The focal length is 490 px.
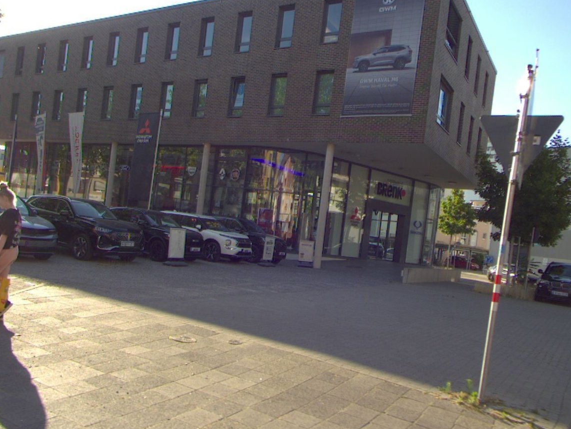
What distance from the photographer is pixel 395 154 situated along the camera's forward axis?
23118 mm

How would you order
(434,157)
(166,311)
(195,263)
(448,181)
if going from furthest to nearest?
(448,181) → (434,157) → (195,263) → (166,311)

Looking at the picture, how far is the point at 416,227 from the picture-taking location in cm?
3069

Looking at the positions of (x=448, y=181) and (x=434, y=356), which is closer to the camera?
(x=434, y=356)

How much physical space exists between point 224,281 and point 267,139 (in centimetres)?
1219

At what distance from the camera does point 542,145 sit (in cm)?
534

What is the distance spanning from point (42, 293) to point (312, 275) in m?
11.8

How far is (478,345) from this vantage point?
28.5 ft

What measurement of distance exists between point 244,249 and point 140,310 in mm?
11355

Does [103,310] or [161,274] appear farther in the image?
[161,274]

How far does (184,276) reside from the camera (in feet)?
44.0

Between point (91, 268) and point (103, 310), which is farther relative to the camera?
point (91, 268)

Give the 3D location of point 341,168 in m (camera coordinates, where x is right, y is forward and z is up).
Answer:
(3.02, 27.02, 2.38)

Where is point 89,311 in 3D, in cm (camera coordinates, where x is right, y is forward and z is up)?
(-300, 751, -143)

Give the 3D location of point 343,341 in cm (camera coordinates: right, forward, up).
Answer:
(87, 738, -185)

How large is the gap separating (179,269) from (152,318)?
8.27 m

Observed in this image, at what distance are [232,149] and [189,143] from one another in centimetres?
259

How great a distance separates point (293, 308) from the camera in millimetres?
9886

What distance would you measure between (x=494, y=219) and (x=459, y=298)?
19.0 feet

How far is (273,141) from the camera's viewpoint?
2417cm

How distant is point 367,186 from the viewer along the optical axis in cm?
2816

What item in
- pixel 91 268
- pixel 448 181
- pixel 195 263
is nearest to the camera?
pixel 91 268

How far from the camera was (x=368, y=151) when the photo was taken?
23.3 meters
